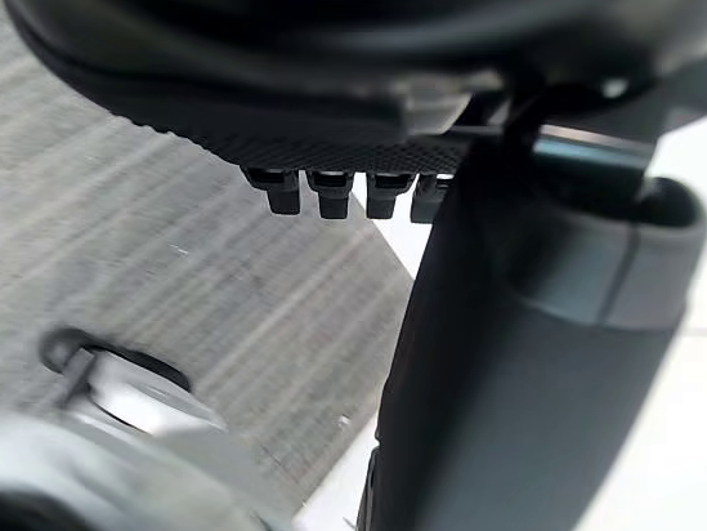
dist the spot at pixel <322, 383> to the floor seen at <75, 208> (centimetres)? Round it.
46 cm

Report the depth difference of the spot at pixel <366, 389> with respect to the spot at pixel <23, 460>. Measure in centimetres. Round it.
56 cm

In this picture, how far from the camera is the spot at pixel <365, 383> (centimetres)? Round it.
72 cm

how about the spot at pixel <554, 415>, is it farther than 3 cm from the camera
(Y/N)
Y

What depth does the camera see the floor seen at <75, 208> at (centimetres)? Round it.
53 cm

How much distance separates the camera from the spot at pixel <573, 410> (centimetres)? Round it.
5 cm

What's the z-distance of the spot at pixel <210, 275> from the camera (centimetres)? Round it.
61 cm

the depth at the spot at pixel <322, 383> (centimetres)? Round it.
68 cm

